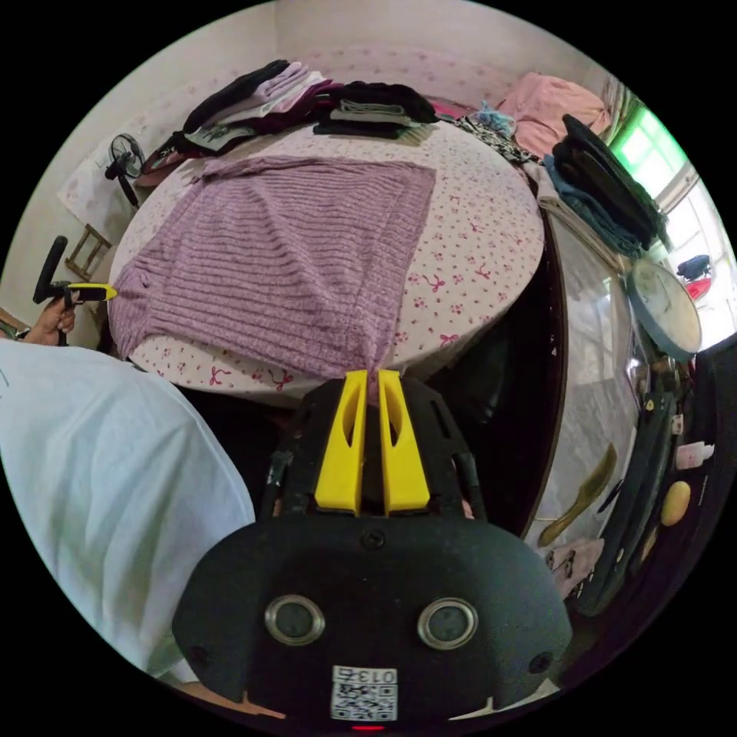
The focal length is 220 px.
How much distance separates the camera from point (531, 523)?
20.9 centimetres

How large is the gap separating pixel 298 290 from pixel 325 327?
0.226ft

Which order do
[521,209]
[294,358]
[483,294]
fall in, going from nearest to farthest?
[294,358] → [483,294] → [521,209]

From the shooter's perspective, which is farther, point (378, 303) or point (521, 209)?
point (521, 209)

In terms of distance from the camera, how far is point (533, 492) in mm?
237

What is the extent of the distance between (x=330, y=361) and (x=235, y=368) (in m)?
0.13

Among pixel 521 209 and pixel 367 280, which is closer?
pixel 367 280

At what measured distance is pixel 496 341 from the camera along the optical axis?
68.0cm

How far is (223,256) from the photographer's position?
282 millimetres

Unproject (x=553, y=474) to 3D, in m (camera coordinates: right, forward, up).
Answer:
(0.263, 0.220, -0.144)

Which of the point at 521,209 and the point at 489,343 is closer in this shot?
the point at 521,209

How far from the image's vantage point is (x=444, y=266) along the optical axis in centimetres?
29.5

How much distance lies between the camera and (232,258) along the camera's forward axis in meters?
0.28

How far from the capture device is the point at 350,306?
252 mm

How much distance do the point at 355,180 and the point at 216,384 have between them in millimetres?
442

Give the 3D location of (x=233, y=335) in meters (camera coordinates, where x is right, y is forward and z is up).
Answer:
(-0.181, 0.250, 0.051)

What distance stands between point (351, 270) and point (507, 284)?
25.2 centimetres

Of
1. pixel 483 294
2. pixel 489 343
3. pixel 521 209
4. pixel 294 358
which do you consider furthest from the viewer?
pixel 489 343

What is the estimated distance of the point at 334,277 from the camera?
26.9cm

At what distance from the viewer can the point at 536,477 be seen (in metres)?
0.25

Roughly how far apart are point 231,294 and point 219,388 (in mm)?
138

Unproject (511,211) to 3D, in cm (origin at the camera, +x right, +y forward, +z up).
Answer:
(32.5, 34.8, 37.2)

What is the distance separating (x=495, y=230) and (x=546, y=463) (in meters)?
0.42
